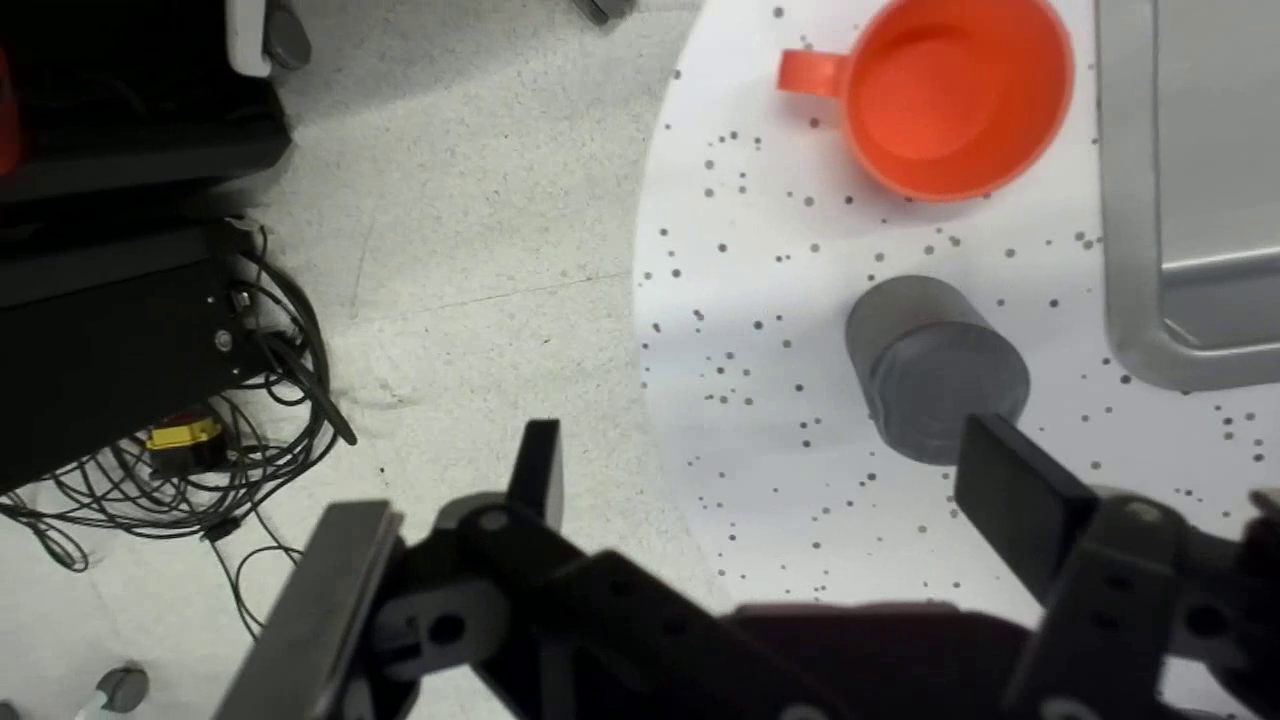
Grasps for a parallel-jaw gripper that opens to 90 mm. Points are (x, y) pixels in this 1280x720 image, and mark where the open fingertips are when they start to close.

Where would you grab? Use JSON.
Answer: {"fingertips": [[828, 392], [1032, 306]]}

